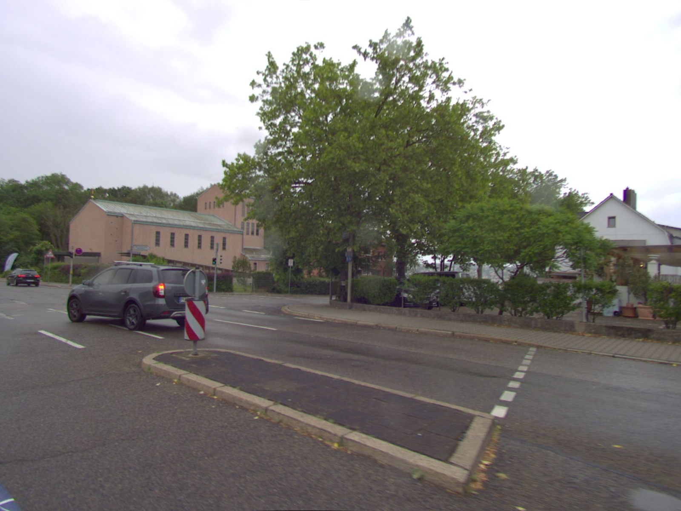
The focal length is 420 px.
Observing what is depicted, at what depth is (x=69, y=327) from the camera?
9644mm

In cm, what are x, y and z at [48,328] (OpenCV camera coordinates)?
(-700, 169, 967)

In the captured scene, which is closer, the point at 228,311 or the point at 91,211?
the point at 228,311

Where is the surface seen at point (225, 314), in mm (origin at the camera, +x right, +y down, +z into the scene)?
(-4228, 2102, 15316)

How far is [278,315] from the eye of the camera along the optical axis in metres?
15.6

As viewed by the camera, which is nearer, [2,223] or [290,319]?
[290,319]

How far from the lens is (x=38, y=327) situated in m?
9.62

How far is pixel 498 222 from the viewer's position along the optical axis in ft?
40.1

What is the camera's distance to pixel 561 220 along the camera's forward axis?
39.8 ft

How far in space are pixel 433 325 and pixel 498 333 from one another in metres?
1.88

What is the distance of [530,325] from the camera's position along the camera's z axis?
12499mm

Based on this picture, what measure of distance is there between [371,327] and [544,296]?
4.91 meters

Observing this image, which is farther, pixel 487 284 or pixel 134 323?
pixel 487 284

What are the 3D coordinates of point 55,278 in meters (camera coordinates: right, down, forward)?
(-30.07, 2.36, 42.66)

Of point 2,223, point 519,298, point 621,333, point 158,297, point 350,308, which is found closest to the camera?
point 158,297

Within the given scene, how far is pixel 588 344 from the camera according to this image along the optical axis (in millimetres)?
10083

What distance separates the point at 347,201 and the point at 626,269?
41.0ft

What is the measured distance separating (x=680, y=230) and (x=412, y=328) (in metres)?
38.3

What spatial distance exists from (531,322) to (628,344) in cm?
259

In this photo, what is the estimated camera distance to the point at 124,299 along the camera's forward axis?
9727 mm

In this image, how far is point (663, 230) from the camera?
112 ft

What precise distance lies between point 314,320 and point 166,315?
5.63 meters

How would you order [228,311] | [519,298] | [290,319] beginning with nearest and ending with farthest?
[519,298] → [290,319] → [228,311]
